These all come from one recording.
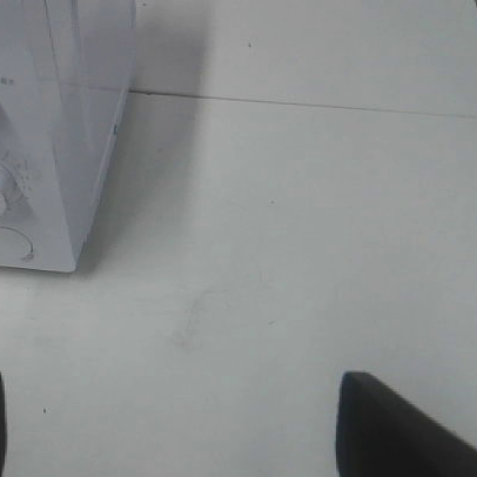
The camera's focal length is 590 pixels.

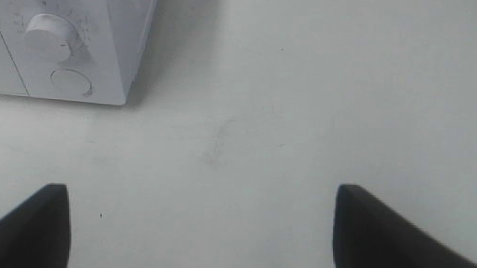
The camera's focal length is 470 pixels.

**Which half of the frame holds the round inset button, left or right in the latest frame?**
left

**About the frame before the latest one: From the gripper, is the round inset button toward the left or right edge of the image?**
left

